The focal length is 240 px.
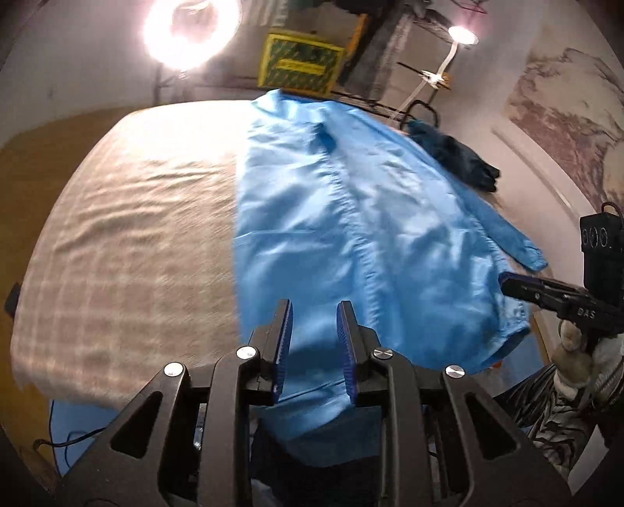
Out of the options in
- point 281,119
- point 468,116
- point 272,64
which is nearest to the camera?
point 281,119

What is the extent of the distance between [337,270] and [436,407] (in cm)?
18.8

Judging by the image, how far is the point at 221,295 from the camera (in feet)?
0.740

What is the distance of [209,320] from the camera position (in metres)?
0.207

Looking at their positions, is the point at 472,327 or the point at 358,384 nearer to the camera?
the point at 358,384

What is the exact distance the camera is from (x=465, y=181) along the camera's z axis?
0.549m

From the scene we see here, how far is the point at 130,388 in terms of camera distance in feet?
0.456

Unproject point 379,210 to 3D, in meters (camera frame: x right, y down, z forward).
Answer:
(0.097, -0.058, 0.327)

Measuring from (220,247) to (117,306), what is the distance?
0.137 meters

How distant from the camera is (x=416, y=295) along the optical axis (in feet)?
0.819

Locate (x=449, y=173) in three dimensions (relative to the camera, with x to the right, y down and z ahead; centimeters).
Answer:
(37.0, -20.7, 53.4)

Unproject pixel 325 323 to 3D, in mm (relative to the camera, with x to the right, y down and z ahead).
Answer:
(13, 63, 202)

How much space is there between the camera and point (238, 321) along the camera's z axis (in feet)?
0.693

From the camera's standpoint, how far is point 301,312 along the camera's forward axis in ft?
0.673

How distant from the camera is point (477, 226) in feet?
1.220

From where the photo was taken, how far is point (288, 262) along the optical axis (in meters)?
0.231

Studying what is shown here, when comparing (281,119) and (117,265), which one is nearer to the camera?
(117,265)

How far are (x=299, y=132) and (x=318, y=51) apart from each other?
714 millimetres

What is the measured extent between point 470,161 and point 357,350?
0.694 metres

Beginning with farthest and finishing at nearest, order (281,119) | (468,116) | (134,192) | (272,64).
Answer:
1. (468,116)
2. (272,64)
3. (281,119)
4. (134,192)

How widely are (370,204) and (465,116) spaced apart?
174.6 cm

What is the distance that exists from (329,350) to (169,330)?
150 mm

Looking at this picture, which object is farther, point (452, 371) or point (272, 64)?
point (272, 64)
